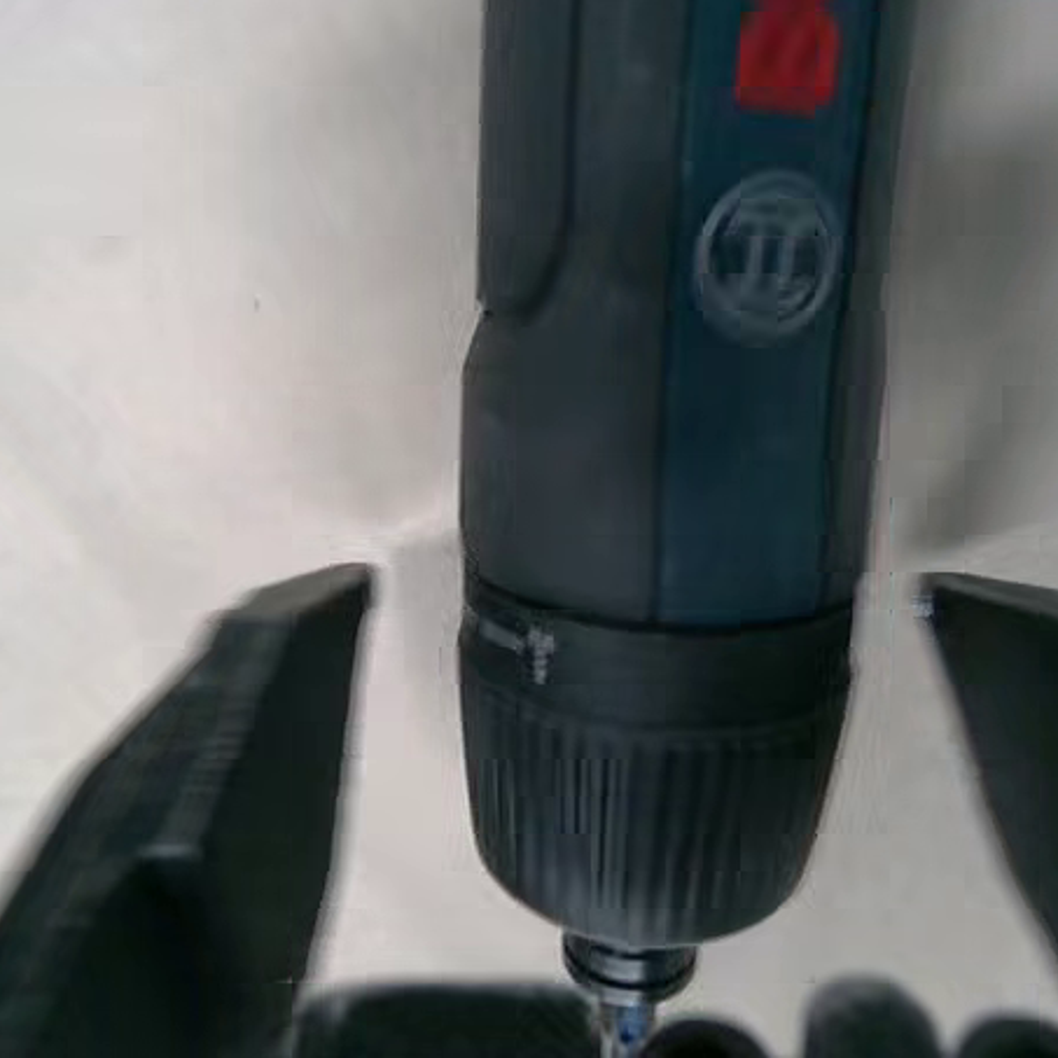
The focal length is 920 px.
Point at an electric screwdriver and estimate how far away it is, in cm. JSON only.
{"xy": [692, 94], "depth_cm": 6.9}
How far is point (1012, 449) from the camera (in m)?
0.099
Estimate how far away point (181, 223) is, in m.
0.099
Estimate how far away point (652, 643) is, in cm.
8.2
